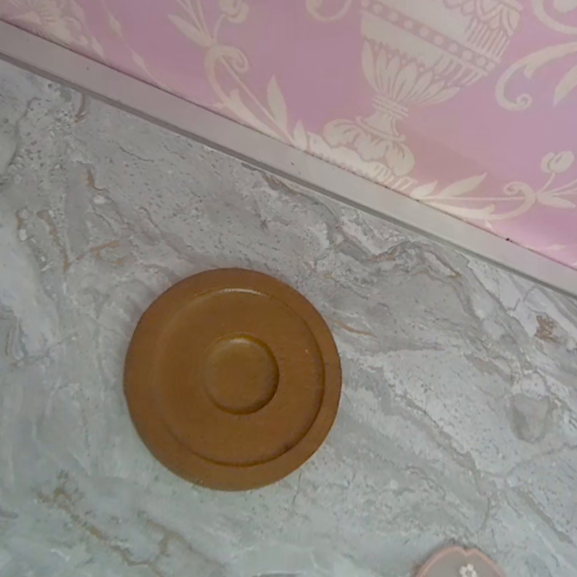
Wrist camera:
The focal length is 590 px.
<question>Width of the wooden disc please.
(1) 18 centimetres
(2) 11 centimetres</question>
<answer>2</answer>
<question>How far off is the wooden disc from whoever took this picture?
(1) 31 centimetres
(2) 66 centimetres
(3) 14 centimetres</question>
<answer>1</answer>
